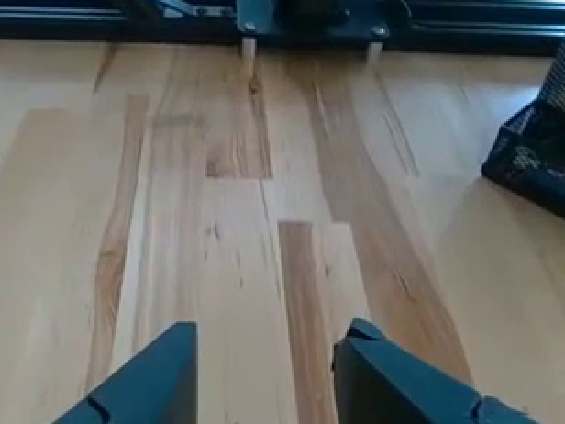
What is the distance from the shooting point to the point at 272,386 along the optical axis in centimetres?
27.8

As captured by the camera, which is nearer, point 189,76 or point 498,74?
point 189,76

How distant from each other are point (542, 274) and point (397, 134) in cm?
14.4

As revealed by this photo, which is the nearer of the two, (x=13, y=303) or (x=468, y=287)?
(x=13, y=303)

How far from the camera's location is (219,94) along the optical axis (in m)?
0.462

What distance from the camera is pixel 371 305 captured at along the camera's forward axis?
32.3 centimetres

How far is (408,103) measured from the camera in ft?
1.571

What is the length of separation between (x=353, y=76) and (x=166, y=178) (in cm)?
19.9

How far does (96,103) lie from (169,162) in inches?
3.55

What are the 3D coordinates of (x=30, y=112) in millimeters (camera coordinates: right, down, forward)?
(-183, -72, 421)

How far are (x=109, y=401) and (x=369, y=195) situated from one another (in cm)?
33.2

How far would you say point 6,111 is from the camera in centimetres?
41.8

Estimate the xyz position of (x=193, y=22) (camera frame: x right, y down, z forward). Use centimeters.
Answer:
(-7.6, -15.9, 50.9)

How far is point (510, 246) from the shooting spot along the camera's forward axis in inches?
14.54

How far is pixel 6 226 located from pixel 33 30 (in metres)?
0.234

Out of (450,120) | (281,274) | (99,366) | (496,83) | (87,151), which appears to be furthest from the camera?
(496,83)

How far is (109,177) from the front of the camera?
37.6 centimetres

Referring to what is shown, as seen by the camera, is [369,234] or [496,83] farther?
[496,83]

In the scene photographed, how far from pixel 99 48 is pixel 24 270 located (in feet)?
0.829

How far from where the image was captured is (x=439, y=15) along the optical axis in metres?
0.568

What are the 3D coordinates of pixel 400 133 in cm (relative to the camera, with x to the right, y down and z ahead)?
(8.4, -5.6, 44.8)

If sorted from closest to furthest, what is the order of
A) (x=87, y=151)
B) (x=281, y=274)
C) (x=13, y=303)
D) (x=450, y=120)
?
(x=13, y=303) < (x=281, y=274) < (x=87, y=151) < (x=450, y=120)

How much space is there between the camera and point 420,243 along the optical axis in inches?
14.30
